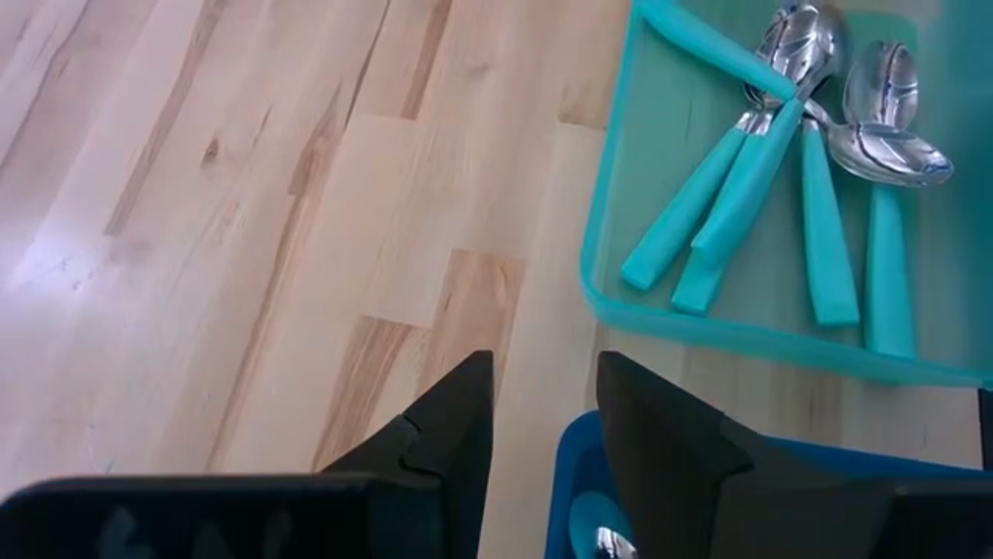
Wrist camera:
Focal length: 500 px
up/down in my cam frame to face the blue tray at (570, 468) down
What is the depth value of the blue tray at (570, 468)? 24.5 cm
Tool tip moves 40 cm along its heading. Still short of the green tray at (604, 233) afterwards? (yes/no) no
Compute the lateral displacement of the blue tray at (570, 468) from the center of the fingertips. right: 2.3 cm
